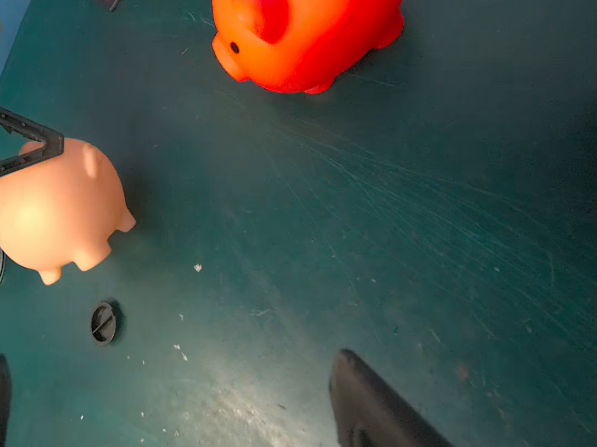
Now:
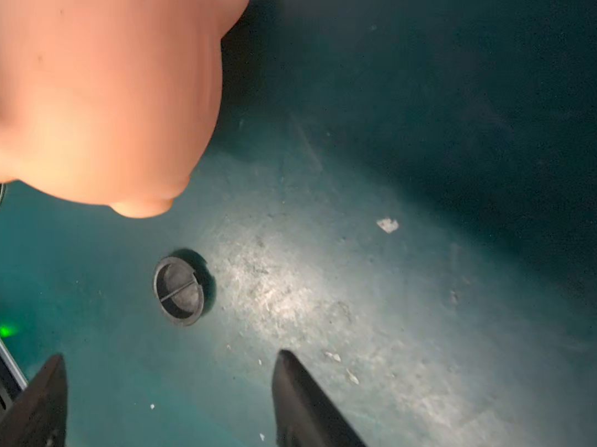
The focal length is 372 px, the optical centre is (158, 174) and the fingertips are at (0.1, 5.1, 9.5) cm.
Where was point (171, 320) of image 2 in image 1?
[98, 344]
